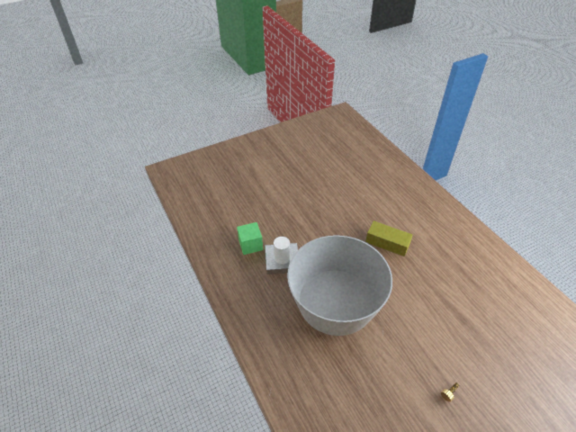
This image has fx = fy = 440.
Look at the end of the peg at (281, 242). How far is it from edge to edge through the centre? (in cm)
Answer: 3.1 cm
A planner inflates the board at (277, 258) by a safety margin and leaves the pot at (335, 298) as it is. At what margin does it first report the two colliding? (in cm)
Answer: 2.0 cm
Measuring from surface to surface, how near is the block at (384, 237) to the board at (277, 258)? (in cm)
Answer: 14.5 cm
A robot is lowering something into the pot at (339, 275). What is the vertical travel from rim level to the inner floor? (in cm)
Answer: 8.2 cm
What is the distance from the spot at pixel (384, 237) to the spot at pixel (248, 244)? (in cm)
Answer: 27.7 cm
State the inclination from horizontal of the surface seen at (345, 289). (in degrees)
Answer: 0°
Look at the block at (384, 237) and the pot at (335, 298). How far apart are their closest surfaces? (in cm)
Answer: 7.9 cm
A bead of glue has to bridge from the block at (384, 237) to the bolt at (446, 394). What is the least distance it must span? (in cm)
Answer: 26.6 cm
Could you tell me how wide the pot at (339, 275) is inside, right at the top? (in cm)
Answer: 17.8 cm
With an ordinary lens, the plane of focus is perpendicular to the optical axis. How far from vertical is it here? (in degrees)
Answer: 47°
